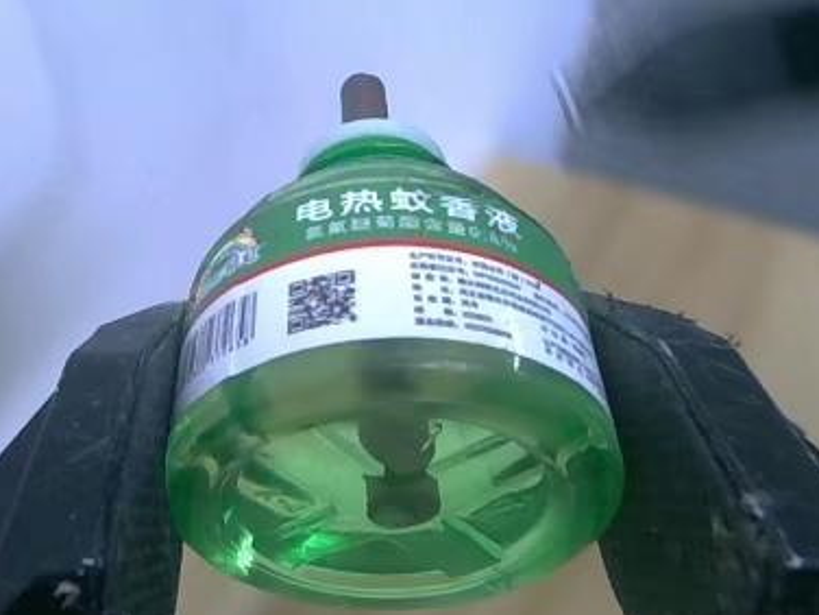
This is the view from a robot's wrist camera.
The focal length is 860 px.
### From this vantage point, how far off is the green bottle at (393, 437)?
Approximately 7.1 cm

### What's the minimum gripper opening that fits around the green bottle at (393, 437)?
Approximately 4.6 cm

